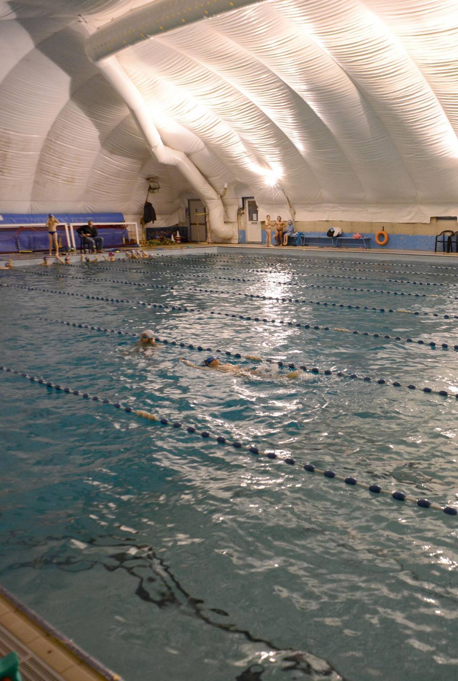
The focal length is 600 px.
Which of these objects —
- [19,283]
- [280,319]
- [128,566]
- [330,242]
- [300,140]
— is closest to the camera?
[128,566]

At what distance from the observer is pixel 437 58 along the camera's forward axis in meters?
13.8

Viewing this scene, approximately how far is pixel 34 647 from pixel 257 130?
66.9ft

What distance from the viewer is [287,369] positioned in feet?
22.0

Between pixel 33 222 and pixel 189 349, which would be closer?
pixel 189 349

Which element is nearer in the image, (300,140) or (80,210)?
(300,140)

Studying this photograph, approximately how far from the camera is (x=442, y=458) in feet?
14.0

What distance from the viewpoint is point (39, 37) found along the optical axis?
18.4 meters

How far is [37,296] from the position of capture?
41.6ft

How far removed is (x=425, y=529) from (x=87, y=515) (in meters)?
1.97

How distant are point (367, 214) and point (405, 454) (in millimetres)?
18294

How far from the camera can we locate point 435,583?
2875 millimetres

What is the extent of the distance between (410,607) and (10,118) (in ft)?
70.3

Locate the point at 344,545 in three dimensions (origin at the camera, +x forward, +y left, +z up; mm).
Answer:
(3205, -619, -1099)

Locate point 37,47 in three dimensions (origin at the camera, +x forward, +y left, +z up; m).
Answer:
(18.84, 6.00, 9.23)

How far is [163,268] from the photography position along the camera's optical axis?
17969mm

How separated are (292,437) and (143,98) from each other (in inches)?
726

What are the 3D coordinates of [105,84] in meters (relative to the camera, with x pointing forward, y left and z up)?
(20.88, 4.29, 8.94)

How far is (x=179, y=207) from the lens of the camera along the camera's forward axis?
30.0 m

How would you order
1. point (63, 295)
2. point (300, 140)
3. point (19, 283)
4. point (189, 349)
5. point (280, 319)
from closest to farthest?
point (189, 349) < point (280, 319) < point (63, 295) < point (19, 283) < point (300, 140)

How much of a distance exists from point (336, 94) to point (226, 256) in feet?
24.3

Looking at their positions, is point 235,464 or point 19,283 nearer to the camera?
point 235,464

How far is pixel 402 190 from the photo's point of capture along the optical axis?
63.7 ft
